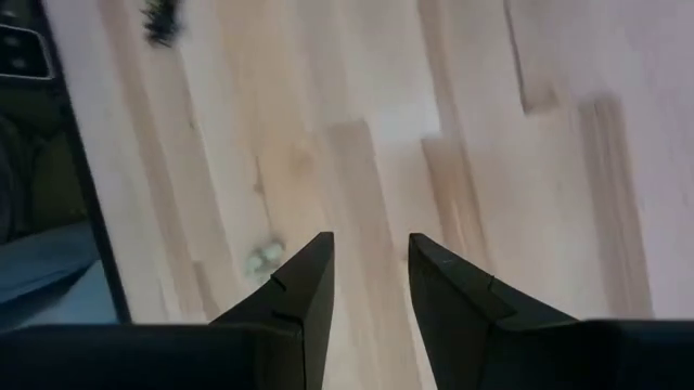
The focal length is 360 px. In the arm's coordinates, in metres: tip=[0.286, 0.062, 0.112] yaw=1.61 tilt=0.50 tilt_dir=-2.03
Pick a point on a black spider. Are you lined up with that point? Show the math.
Black spider: at (163, 26)
Going straight down, the gripper lands at: (445, 204)
Error right in the image ~ -0.209 m
Error up in the image ~ 0.124 m
Image right, in the arm's axes = (cos(yaw), sin(yaw)) = (cos(1.61), sin(1.61)) = (-0.039, 0.999)
Image up, in the arm's axes = (-sin(yaw), cos(yaw)) = (-0.999, -0.039)
Move = error right * image right + error up * image up = -0.209 * (-0.039, 0.999) + 0.124 * (-0.999, -0.039) = (-0.116, -0.214) m
Target = tip + move = (0.286, 0.062) + (-0.116, -0.214) = (0.170, -0.152) m
Distance to move = sqrt((-0.116)**2 + (-0.214)**2) = 0.243 m
Lined up (within 0.02 m)? 0.243 >= 0.02, so no
